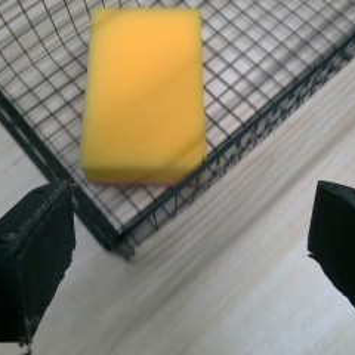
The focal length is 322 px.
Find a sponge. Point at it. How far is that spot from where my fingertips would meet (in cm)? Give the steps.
Where the fingertips would meet: at (191, 199), depth ~ 11.4 cm
Sponge: at (145, 92), depth ~ 18.5 cm
Forward = object depth - fingertip depth = 18.5 - 11.4 = 7.1 cm
Right of the fingertips ~ -2.0 cm
Down from the fingertips ~ -5.7 cm
Total distance = sqrt(forward**2 + right**2 + down**2) = sqrt(7.1**2 + (-2.0)**2 + (-5.7)**2) = 9.3 cm
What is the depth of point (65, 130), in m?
0.213
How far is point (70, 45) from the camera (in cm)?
23.2
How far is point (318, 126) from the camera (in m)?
0.212
